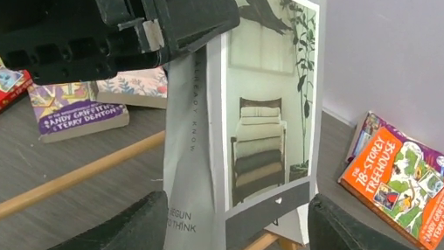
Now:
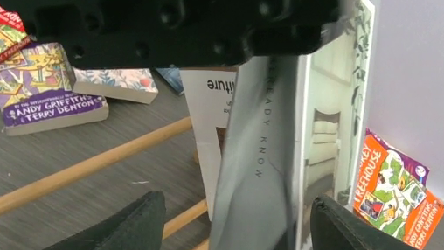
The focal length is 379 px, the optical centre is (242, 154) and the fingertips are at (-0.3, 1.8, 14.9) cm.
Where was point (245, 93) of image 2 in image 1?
[175, 90]
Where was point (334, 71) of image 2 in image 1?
[265, 65]
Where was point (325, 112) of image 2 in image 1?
[258, 99]
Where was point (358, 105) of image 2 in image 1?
[308, 91]
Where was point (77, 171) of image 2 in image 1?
[94, 167]
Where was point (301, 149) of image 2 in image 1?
[221, 129]
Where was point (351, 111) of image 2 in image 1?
[299, 97]
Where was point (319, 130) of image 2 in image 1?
[250, 114]
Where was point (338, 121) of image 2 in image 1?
[280, 105]
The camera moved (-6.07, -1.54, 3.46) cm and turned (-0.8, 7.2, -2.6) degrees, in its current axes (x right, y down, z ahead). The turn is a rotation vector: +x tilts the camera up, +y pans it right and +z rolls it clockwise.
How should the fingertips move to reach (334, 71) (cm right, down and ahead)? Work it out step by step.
Match in image 1: (265, 65)
Lens distortion: small
Without the rotation = (265, 65) rotated by (0.8, -7.2, 2.6) degrees = (221, 59)
Parallax in x = 221 − 334 = -113 px
Pixels from centre = 221 − 242 = -21 px
Depth = (focal length × move right − pixels from centre × move ahead) / parallax = (379 × (-6.07) − (-21) × 3.46) / (-113) = (-2300.53 − (-72.66)) / (-113) = -2227.87 / (-113) = 19.7 cm
Right of the camera = (x − centre x) × depth / focal length = (334 − 242) × 19.7 / 379 = 4.8 cm
Down from the camera = (y − centre y) × depth / focal length = (71 − 154) × 19.7 / 379 = -4.3 cm
From the fingertips = (right, down, depth) − fingertips = (4.8, -4.3, 19.7) − (-0.3, 1.8, 14.9) = (5.1, -6.1, 4.8) cm
Between the fingers? no
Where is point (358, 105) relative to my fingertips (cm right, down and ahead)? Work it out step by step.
Match in image 1: (308, 91)
Lens distortion: small
Without the rotation = (308, 91) rotated by (0.8, -7.2, 2.6) degrees = (263, 88)
Parallax in x = 263 − 358 = -95 px
Pixels from centre = 263 − 242 = 21 px
Depth = (focal length × move right − pixels from centre × move ahead) / parallax = (379 × (-6.07) − 21 × 3.46) / (-95) = (-2300.53 − 72.66) / (-95) = -2373.19 / (-95) = 25.0 cm
Right of the camera = (x − centre x) × depth / focal length = (358 − 242) × 25.0 / 379 = 7.7 cm
Down from the camera = (y − centre y) × depth / focal length = (105 − 154) × 25.0 / 379 = -3.2 cm
From the fingertips = (right, down, depth) − fingertips = (7.7, -3.2, 25.0) − (-0.3, 1.8, 14.9) = (8.0, -5.0, 10.1) cm
Between the fingers? no
